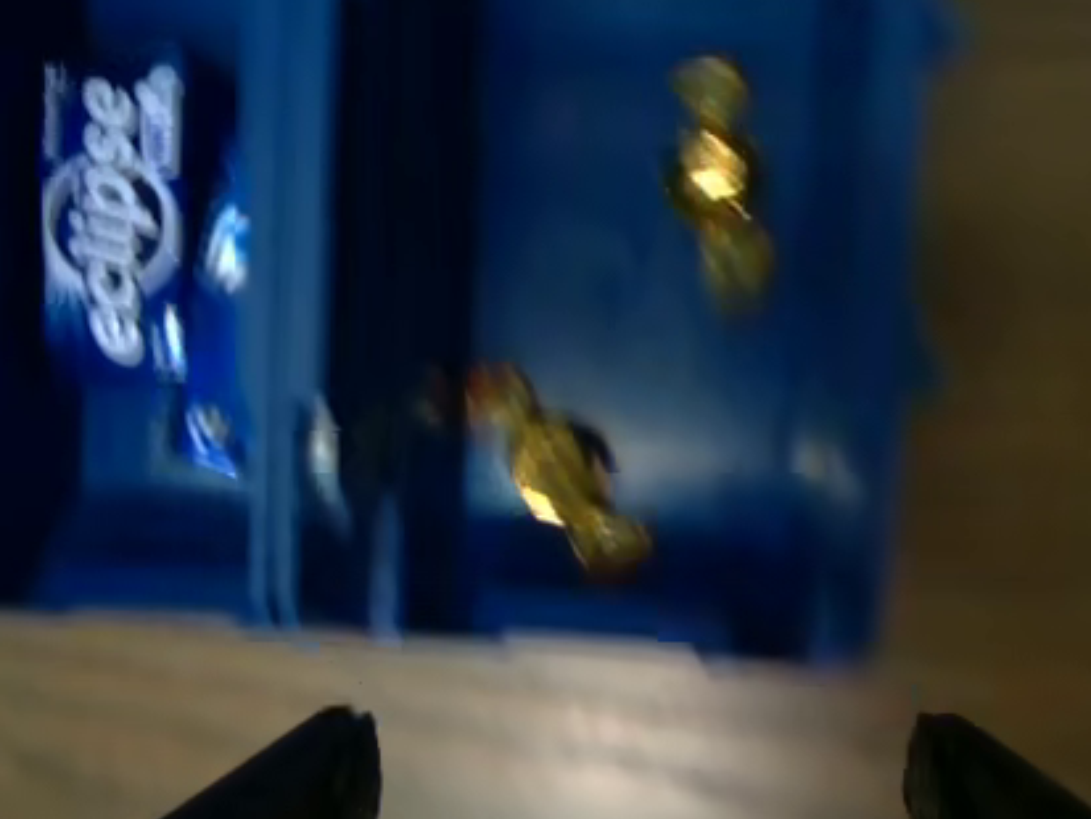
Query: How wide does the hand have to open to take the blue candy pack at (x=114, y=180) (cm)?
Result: A grasp on the blue candy pack at (x=114, y=180) requires a jaw opening of about 3.2 cm.
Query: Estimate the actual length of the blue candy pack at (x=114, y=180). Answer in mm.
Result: A ruler laid along the blue candy pack at (x=114, y=180) would read about 67 mm.
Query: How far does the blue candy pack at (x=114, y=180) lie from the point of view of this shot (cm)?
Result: The z-distance from the camera to the blue candy pack at (x=114, y=180) is 19.0 cm.
